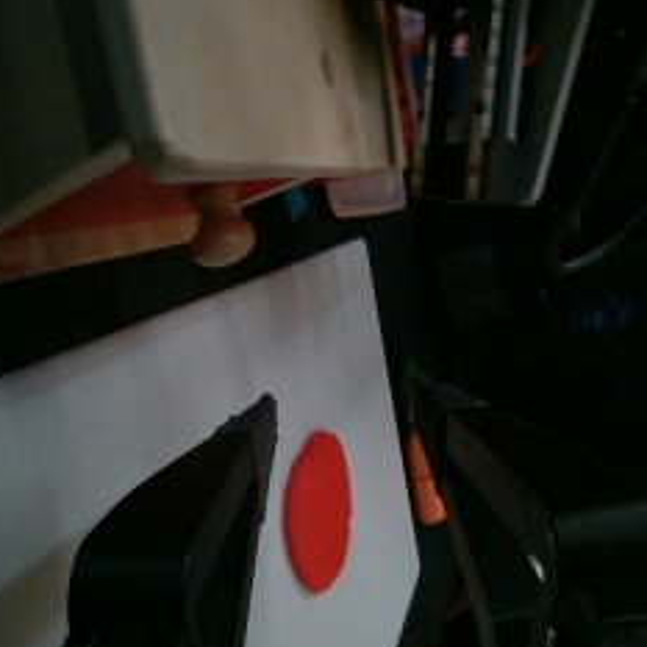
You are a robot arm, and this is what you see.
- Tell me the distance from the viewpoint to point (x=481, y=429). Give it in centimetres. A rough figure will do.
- 10 cm
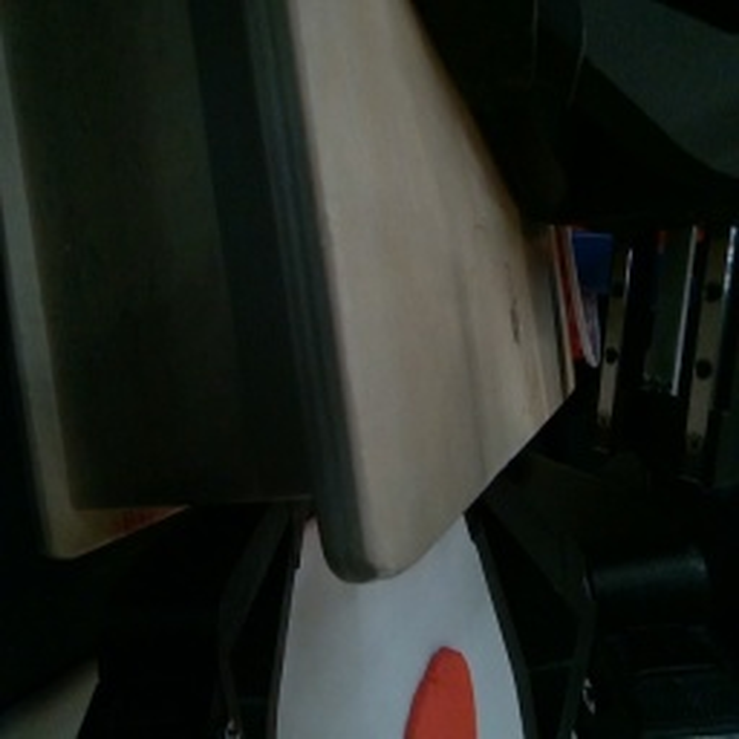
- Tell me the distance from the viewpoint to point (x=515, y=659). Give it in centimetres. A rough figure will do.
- 11 cm
